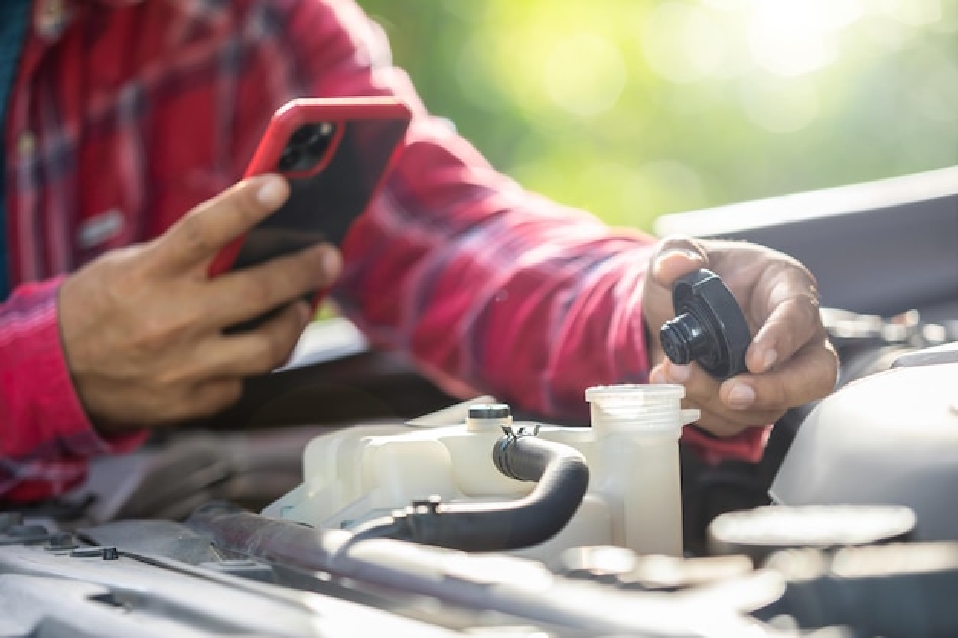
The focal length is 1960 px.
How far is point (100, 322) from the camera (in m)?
1.64
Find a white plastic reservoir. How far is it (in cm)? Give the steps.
Pixel: (472, 473)
Endpoints: (263, 513), (677, 464)
Span in the image = √((677 − 263)² + (513 − 464)²) = 417 px
Physical span ≈ 24.8 cm
Distance = focal length × physical span / span in the image = 1960 × 24.8 / 417 = 116.6 cm
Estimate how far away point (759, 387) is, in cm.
120.1
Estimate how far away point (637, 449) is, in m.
1.14
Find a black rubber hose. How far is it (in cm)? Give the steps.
Pixel: (507, 514)
Endpoints: (354, 539), (586, 471)
Span in the image = √((586 − 354)² + (539 − 471)²) = 242 px
Physical span ≈ 13.0 cm
Distance = focal length × physical span / span in the image = 1960 × 13.0 / 242 = 105.3 cm
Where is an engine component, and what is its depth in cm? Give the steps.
Pixel: (706, 326)
Endpoints: (687, 274), (724, 378)
Span in the image = √((724 − 687)² + (378 − 274)²) = 110 px
Physical span ≈ 6.7 cm
Distance = focal length × physical span / span in the image = 1960 × 6.7 / 110 = 119.4 cm
